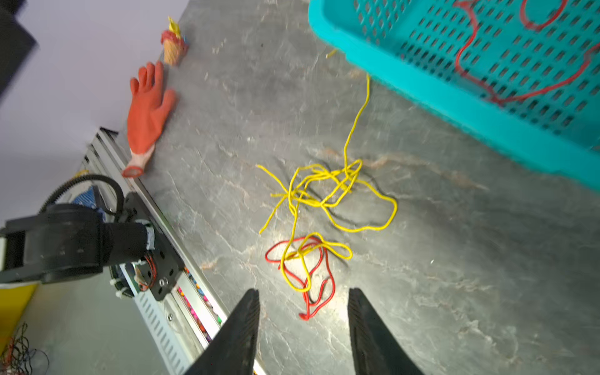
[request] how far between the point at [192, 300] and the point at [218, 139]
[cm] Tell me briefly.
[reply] Straight line: 23.8 centimeters.
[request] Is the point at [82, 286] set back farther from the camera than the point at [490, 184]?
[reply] yes
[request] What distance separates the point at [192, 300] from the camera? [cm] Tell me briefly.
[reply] Looks like 32.0 centimeters.
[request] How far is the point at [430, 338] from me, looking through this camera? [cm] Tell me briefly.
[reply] About 19.8 centimeters from the camera.
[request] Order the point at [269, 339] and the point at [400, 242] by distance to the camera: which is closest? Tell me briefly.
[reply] The point at [400, 242].
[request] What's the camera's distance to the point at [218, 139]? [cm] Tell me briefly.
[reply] It's roughly 34.5 centimeters from the lens.
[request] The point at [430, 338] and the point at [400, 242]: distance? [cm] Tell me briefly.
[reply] About 8.4 centimeters.
